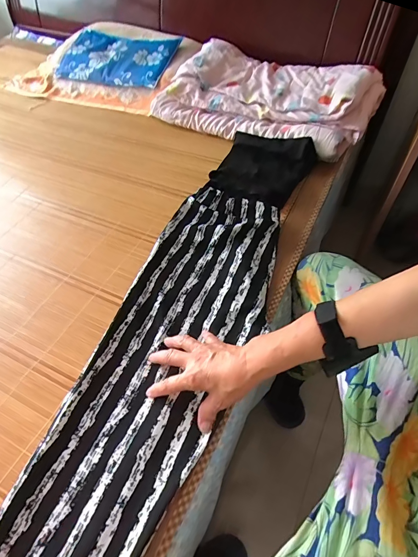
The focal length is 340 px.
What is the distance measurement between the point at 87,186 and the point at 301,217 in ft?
1.644

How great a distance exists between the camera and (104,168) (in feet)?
2.785

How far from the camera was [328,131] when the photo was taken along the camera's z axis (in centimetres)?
74.0

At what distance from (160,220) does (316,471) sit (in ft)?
3.615

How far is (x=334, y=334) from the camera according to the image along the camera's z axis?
365mm

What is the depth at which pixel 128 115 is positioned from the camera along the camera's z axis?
38.25 inches

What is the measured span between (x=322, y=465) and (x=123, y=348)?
1.059m

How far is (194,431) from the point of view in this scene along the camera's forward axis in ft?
1.512

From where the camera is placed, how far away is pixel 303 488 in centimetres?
123.7

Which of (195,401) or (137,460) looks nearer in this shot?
(137,460)

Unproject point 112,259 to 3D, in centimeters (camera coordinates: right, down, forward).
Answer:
(-18.8, -3.7, 65.5)

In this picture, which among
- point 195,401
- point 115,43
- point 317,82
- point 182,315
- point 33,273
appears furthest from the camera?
point 115,43

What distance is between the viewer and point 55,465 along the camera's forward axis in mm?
430

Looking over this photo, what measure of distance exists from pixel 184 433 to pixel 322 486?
1039mm

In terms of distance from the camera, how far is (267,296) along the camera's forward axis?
23.49 inches

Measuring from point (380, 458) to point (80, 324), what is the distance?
47.2cm

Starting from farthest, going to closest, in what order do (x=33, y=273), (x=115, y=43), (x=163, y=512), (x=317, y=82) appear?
(x=115, y=43) > (x=317, y=82) > (x=33, y=273) > (x=163, y=512)

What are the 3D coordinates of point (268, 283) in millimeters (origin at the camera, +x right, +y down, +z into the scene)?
(106, 9, 603)

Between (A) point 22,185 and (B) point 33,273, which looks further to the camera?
(A) point 22,185

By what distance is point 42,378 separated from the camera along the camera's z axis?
509 mm

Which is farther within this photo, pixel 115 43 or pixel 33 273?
pixel 115 43

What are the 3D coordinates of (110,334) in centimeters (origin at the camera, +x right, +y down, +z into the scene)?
(-15.5, 8.9, 53.4)

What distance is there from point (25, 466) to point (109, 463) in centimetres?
10.5
